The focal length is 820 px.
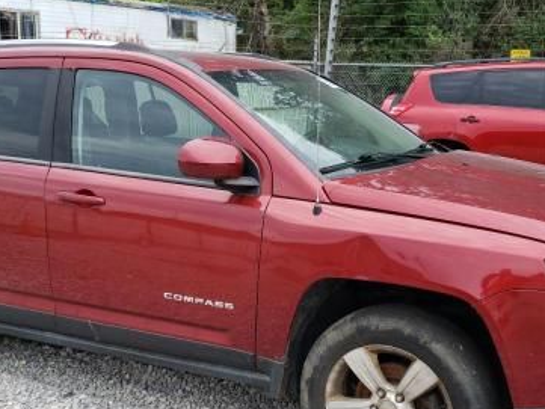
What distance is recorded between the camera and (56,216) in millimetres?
3795

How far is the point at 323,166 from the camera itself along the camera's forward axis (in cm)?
342

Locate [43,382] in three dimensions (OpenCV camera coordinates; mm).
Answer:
(-1247, 967, 4362)

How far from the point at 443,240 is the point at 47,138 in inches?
79.1

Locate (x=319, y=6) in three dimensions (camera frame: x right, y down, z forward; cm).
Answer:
(115, -486, 2050)

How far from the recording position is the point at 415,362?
10.0ft

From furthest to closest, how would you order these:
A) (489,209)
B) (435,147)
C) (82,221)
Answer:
(435,147)
(82,221)
(489,209)

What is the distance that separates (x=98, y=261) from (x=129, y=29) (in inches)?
686

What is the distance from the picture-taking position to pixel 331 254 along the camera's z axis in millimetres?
3143

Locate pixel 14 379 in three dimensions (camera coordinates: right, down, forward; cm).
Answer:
(-142, 96, 441)

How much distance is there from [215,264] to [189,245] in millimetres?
145

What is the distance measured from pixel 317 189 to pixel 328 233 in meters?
0.21

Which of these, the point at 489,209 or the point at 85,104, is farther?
the point at 85,104

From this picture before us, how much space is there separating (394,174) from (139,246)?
1.15 metres

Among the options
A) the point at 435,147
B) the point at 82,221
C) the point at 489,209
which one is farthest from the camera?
the point at 435,147

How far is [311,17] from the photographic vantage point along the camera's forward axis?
21.9m

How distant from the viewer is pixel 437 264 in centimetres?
295

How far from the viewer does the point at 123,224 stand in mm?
3601

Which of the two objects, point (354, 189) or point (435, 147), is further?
point (435, 147)

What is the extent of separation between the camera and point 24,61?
4121 mm

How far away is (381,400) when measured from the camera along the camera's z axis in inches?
123

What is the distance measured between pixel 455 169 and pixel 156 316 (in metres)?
1.49

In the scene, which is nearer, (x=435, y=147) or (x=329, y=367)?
(x=329, y=367)
